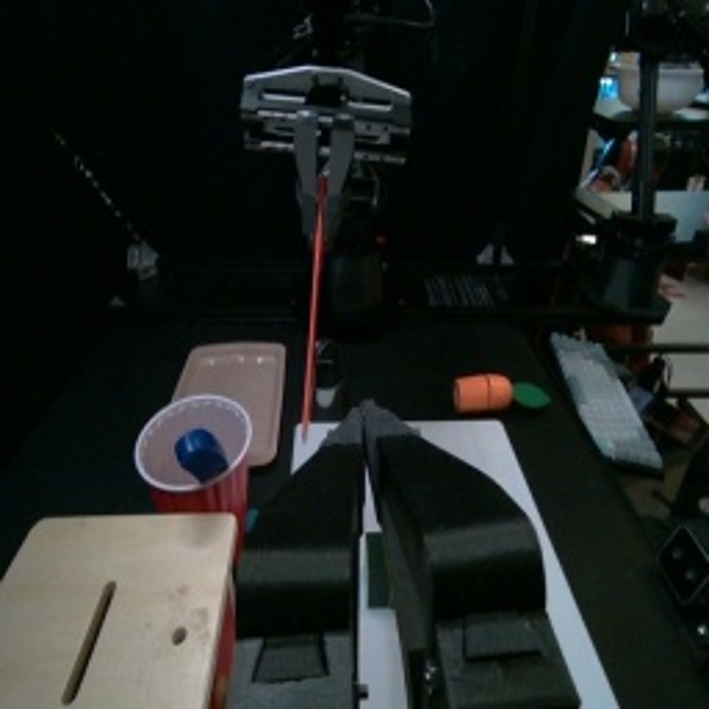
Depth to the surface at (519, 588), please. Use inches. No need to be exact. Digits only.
3
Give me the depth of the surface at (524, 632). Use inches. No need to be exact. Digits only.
3
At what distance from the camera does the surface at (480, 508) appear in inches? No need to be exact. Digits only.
3
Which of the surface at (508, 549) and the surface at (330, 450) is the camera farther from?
surface at (330, 450)
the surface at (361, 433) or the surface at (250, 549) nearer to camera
surface at (250, 549)
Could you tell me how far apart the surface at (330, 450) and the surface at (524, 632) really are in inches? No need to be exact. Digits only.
2
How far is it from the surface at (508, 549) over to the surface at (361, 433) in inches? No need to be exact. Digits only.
2
